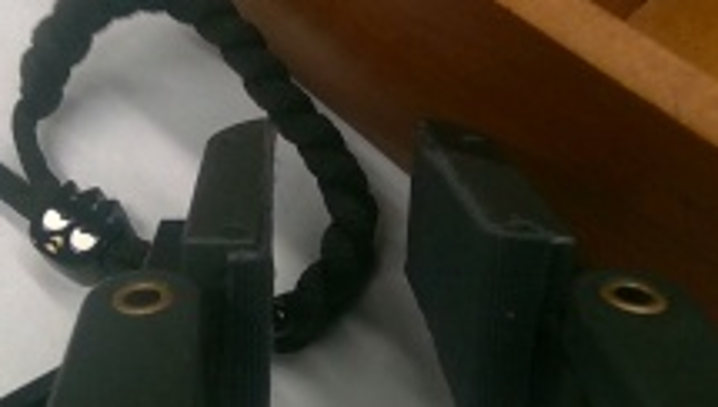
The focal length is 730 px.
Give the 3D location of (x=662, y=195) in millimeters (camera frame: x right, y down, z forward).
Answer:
(32, -1, 83)

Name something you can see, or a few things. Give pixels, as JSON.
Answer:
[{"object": "black braided bracelet", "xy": [225, 51]}]

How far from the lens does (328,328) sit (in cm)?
11.5

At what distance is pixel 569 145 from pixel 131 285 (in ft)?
0.175

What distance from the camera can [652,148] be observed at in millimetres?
79

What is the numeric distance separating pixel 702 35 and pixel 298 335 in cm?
9.4

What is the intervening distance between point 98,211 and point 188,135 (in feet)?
0.113

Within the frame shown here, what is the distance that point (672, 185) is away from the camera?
8.1 centimetres

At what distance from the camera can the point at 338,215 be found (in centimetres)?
10.3

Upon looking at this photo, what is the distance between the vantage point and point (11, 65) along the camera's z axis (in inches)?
5.38

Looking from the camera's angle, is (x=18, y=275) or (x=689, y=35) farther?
(x=689, y=35)

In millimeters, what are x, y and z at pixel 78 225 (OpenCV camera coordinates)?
(-39, 3, 98)

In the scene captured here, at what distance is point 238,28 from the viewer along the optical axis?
0.110 m

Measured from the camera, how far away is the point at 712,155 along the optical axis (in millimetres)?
73

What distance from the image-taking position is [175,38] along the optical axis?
0.462 ft

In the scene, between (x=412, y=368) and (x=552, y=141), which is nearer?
(x=552, y=141)

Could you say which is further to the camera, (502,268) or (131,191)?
(131,191)

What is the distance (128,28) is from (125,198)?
4.0cm
